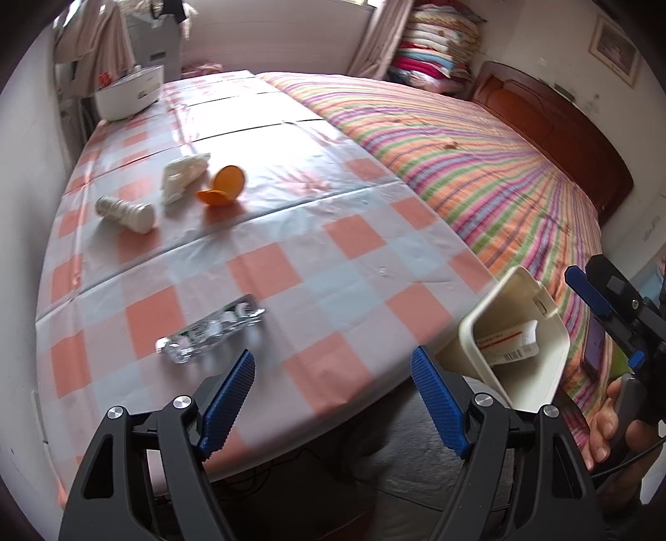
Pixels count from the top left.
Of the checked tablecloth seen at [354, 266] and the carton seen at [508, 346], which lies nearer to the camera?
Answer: the checked tablecloth
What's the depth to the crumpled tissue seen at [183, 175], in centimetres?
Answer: 25.4 centimetres
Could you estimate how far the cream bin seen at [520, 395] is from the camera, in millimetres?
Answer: 275 millimetres
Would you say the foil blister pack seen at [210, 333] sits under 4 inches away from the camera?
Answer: nope
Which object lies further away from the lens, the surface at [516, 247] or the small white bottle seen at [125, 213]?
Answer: the surface at [516, 247]
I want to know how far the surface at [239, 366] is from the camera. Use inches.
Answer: 3.9 inches
